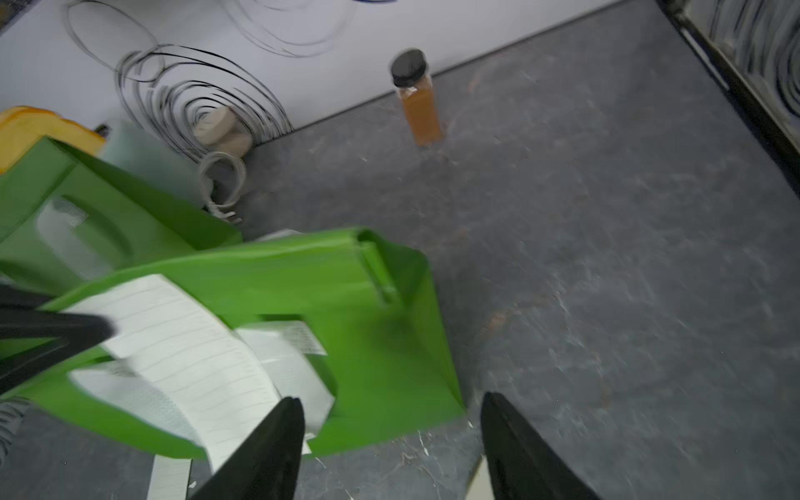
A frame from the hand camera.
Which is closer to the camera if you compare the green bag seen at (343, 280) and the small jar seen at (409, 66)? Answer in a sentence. The green bag seen at (343, 280) and the small jar seen at (409, 66) differ in depth, and the closer of them is the green bag.
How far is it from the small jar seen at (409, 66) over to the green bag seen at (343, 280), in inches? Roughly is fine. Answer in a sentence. The 3D distance between the small jar seen at (409, 66) and the green bag seen at (343, 280) comes to 11 in.
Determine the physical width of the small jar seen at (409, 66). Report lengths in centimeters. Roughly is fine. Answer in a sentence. The width of the small jar seen at (409, 66) is 4 cm.
